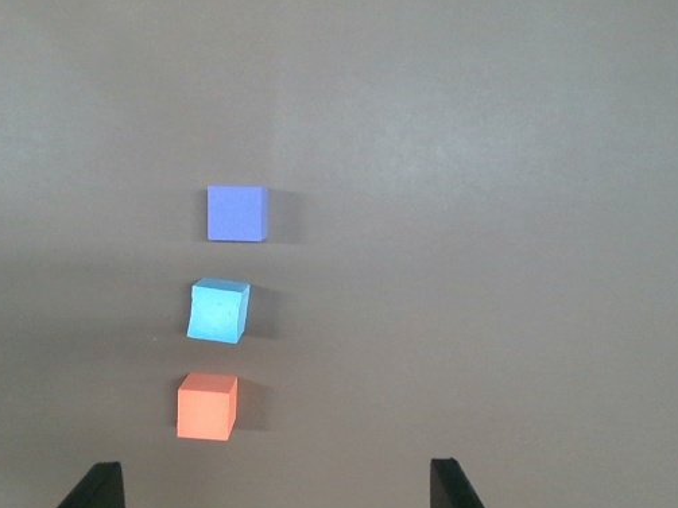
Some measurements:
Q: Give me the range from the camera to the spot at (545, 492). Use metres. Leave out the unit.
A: 0.676
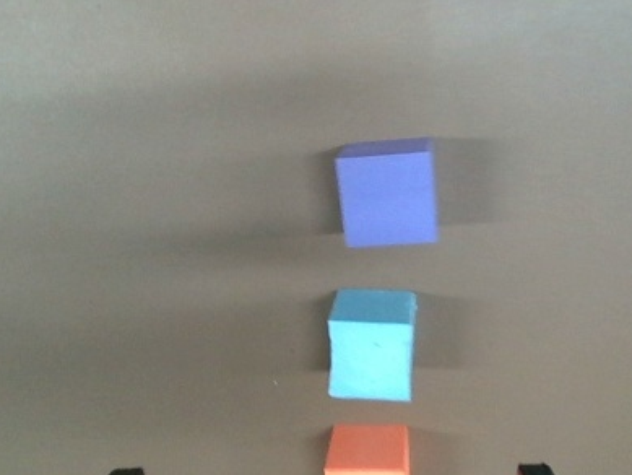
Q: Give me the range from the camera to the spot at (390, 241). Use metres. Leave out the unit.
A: 0.411
